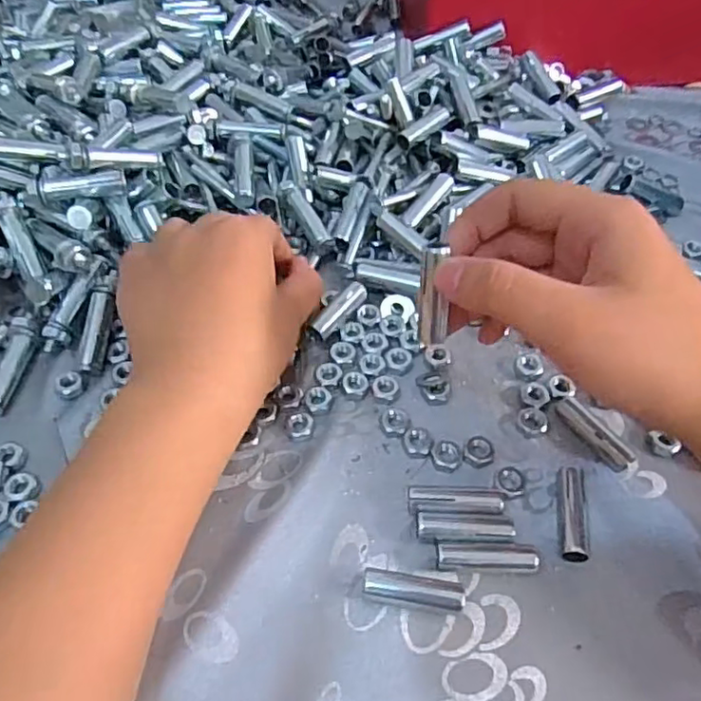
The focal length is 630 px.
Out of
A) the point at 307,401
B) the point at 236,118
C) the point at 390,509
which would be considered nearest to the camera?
the point at 390,509

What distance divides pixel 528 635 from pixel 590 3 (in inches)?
17.18

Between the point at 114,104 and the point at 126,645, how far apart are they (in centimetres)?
31.4

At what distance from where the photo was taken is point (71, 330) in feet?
1.039

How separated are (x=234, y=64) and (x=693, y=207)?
0.315m

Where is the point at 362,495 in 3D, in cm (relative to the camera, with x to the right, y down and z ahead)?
(0.5, 6.3, 27.3)

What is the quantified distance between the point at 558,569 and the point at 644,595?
3.3 centimetres

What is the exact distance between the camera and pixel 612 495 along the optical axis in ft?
0.895

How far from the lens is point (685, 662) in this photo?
23.1 centimetres

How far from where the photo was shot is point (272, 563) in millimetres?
253

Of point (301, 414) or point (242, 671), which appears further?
point (301, 414)

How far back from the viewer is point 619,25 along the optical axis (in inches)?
18.26

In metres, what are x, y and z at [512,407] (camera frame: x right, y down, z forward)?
(0.077, 0.027, 0.300)

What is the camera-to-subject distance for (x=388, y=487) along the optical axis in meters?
0.275

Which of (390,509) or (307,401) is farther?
(307,401)

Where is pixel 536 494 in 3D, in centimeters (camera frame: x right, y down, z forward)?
(8.1, 6.3, 27.3)

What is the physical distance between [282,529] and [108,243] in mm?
184

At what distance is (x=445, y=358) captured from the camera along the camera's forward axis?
1.032 feet

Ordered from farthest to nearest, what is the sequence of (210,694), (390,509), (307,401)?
(307,401) → (390,509) → (210,694)

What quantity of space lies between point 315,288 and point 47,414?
0.141m

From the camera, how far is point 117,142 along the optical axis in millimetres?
357

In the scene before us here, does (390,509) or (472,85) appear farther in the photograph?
(472,85)

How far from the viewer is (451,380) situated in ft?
1.011
